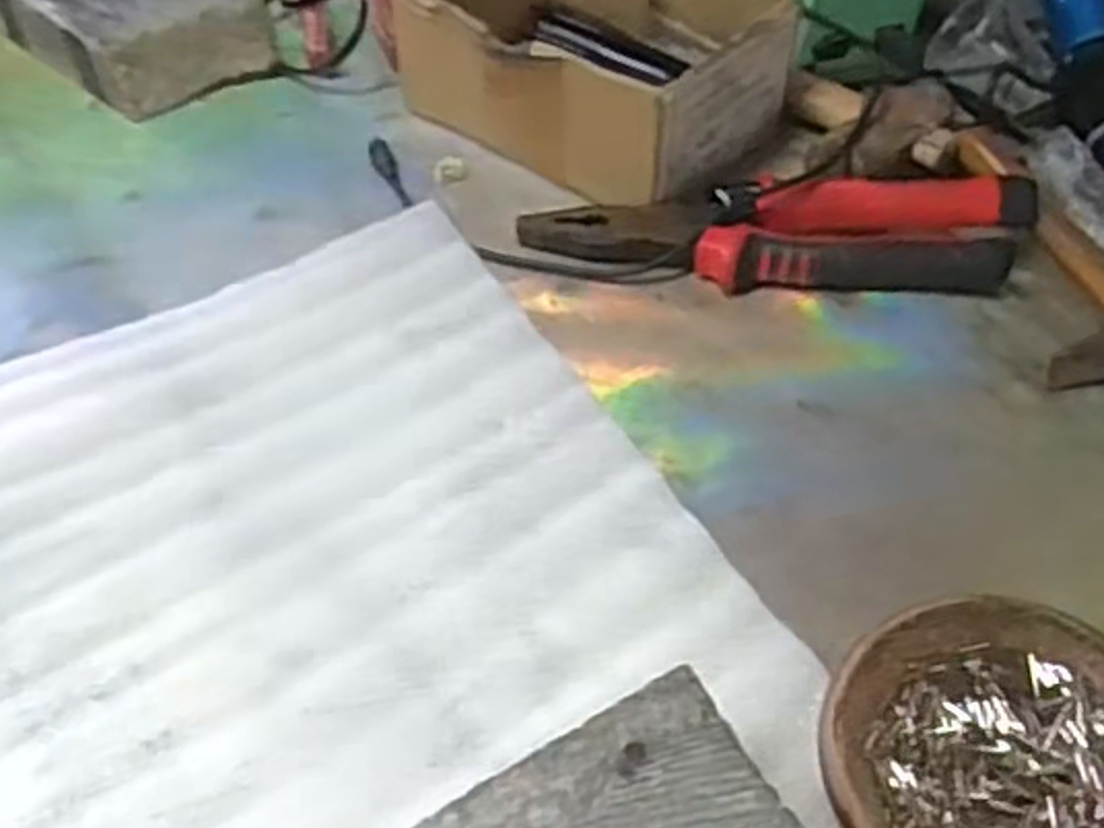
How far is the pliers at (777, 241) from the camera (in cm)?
51.9
